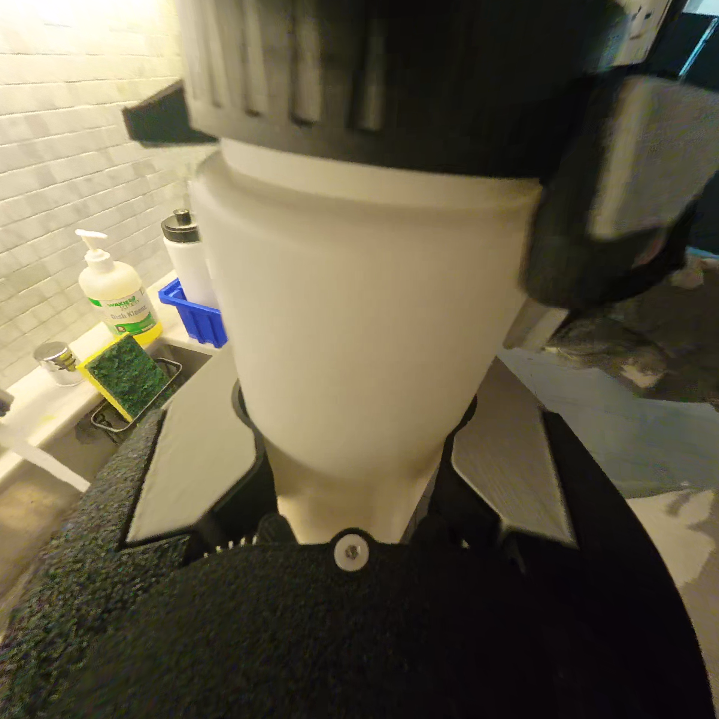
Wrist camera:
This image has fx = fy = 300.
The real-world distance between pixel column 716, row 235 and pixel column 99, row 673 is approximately 128.5 in.
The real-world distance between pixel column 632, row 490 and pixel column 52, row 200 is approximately 82.2 in.
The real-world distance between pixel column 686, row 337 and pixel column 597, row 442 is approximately 68.0 in.
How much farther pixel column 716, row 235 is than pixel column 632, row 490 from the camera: 26.5 in.
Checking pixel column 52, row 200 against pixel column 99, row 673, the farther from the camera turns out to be pixel column 52, row 200.
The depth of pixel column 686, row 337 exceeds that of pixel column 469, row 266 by 5.7 in.
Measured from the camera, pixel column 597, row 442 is 60.1 in away.
